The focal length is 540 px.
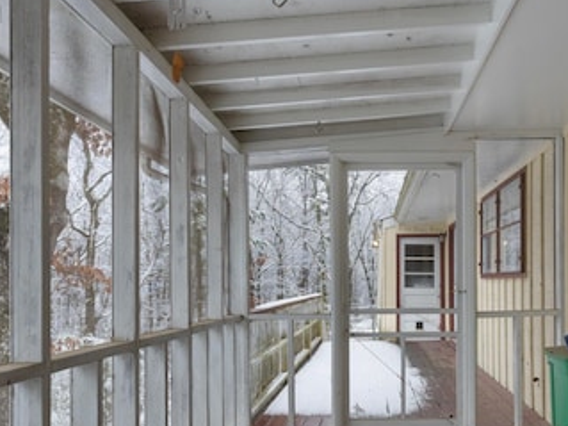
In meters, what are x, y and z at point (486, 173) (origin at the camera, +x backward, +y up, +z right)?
(-5.50, 0.41, 2.16)

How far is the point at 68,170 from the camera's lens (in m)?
2.05

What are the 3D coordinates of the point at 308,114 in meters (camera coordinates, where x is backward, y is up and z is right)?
(-3.75, 0.65, 0.19)

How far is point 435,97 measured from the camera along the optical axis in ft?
11.8

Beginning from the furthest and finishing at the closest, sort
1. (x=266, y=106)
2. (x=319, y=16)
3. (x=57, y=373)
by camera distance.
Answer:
(x=266, y=106) > (x=319, y=16) > (x=57, y=373)

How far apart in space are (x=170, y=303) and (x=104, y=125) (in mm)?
968

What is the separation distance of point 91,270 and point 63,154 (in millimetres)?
428

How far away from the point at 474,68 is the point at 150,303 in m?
2.06

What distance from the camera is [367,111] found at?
3.77 m

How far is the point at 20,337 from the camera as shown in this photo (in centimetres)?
167

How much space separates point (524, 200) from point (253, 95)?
2482 millimetres

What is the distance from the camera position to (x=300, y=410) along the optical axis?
4297 millimetres

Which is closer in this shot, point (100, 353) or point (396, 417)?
point (100, 353)

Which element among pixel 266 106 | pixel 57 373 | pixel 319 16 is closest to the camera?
pixel 57 373

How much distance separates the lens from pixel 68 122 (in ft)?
7.05

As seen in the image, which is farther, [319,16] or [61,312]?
[319,16]

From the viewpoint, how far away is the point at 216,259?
357 cm

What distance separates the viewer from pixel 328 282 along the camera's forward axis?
3.88m

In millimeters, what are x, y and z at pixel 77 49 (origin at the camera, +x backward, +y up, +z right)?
(-2301, 610, -765)

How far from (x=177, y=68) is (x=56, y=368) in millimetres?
1542

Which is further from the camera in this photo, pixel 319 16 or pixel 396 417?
pixel 396 417

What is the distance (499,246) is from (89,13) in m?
4.29

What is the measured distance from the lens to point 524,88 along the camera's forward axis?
302 cm
